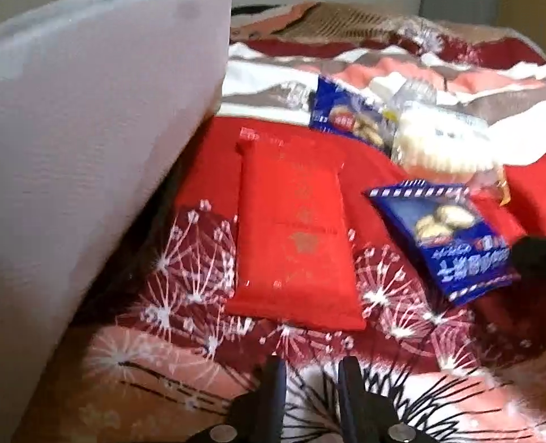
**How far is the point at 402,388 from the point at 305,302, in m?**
0.055 meters

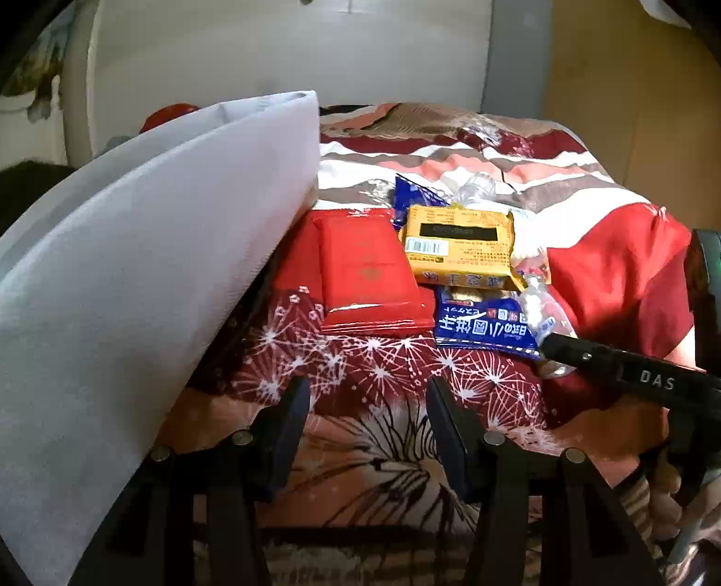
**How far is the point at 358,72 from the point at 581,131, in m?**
0.838 meters

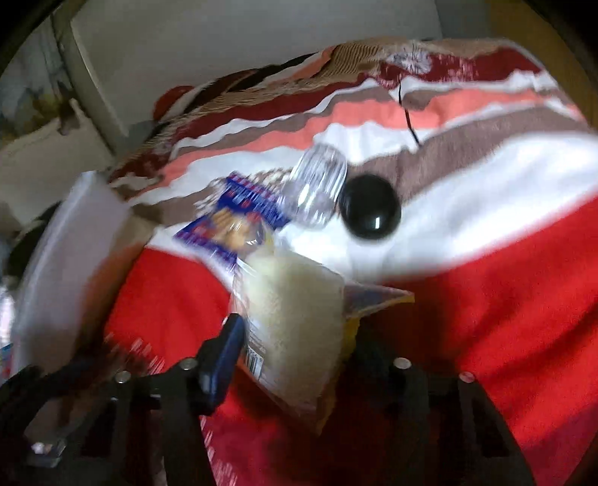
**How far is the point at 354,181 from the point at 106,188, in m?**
0.224 meters

